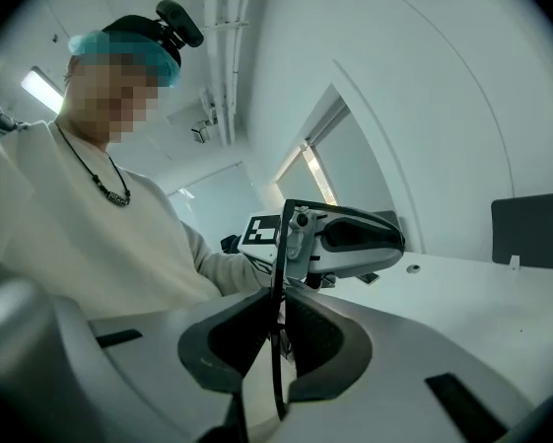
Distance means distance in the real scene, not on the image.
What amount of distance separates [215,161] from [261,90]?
1.556 meters

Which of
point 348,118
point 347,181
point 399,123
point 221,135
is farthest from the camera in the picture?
point 221,135

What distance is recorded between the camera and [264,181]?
8.755 feet

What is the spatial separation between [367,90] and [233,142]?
8.278 ft

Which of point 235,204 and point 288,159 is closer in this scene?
point 288,159

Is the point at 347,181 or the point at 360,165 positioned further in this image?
the point at 347,181

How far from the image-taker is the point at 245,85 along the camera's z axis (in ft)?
5.048

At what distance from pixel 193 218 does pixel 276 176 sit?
5.400ft

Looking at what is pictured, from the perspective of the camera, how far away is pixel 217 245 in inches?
99.95

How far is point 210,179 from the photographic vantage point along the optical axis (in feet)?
8.156

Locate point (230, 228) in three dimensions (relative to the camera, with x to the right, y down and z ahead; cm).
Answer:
(-83.2, 12.8, 258.0)

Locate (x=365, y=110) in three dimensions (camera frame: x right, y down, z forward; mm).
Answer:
(445, -548, 560)

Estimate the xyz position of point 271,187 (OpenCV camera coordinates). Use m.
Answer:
(-0.092, -0.626, 2.699)

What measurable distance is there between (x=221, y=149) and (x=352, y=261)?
294.7cm

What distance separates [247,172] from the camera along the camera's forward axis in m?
2.602

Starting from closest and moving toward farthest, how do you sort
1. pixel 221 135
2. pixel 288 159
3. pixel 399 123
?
pixel 399 123
pixel 288 159
pixel 221 135

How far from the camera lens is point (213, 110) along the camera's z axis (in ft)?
5.806

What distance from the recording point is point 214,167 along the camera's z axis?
2469mm

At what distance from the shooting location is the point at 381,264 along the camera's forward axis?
12.4 centimetres

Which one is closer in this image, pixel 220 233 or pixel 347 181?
pixel 347 181

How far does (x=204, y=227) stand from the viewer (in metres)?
2.494

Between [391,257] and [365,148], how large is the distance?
1048 mm

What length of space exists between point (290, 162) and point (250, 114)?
0.998 m
